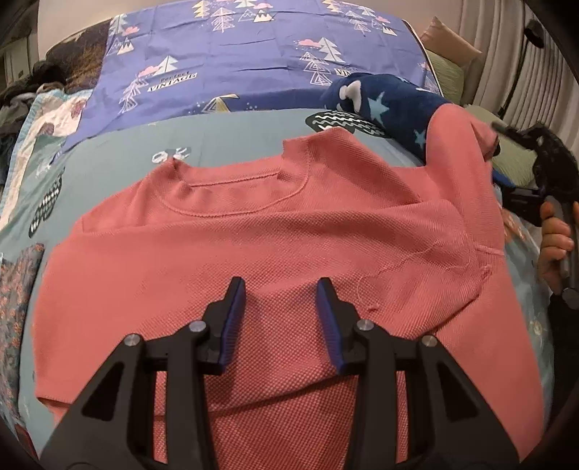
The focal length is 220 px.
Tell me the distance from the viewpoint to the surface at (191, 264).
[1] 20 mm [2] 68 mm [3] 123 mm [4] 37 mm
3
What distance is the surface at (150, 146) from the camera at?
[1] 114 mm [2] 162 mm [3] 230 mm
3
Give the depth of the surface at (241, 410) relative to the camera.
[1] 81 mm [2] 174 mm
1
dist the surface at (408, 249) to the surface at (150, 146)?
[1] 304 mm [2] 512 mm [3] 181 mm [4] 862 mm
1
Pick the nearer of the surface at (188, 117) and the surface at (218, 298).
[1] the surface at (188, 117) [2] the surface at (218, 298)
2
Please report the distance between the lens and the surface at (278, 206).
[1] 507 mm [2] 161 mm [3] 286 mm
2
